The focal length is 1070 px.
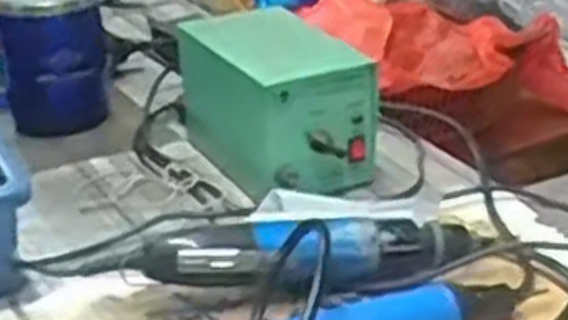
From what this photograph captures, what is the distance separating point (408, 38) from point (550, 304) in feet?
1.475

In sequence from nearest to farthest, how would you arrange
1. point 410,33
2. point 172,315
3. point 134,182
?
1. point 172,315
2. point 134,182
3. point 410,33

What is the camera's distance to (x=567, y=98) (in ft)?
3.733

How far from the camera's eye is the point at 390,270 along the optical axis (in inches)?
26.08

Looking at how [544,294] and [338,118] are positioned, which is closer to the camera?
[544,294]

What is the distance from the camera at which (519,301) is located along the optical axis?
25.43 inches

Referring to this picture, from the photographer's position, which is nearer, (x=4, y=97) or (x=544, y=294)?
(x=544, y=294)

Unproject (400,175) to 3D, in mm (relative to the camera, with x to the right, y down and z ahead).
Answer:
(90, 12, 824)

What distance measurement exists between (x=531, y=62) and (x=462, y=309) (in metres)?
0.589

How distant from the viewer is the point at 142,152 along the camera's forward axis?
2.782ft

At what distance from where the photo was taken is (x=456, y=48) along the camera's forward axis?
3.151 ft

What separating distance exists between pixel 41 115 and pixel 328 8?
10.69 inches

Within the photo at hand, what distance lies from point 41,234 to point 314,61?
223mm

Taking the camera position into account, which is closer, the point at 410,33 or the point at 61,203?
the point at 61,203

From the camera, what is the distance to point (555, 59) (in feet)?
3.683

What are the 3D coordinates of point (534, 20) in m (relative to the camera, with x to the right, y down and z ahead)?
(0.259, -0.145, 1.092)

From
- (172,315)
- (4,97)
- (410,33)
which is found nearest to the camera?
(172,315)

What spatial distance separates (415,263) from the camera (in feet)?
2.183

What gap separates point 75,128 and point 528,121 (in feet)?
1.729

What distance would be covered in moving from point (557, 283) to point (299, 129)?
0.209 meters

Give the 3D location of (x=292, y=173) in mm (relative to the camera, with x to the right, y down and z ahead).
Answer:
(6, 10, 747)

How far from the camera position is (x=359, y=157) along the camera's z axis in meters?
0.777

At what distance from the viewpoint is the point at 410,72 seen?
0.956 metres
